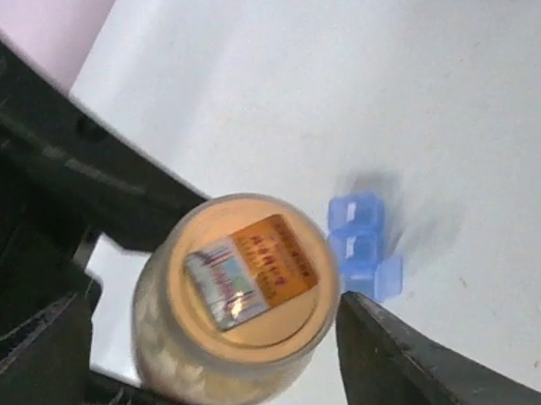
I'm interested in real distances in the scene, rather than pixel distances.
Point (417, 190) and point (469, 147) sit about 1.9in from each other.
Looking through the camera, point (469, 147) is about 18.4in away.
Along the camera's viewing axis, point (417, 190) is 18.8in out.
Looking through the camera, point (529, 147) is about 17.5in away.
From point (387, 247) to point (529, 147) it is 4.8in.
